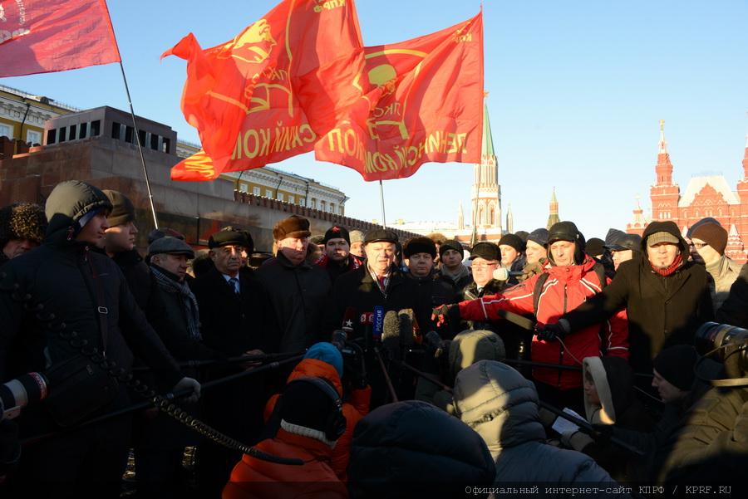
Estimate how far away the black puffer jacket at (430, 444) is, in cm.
147.2
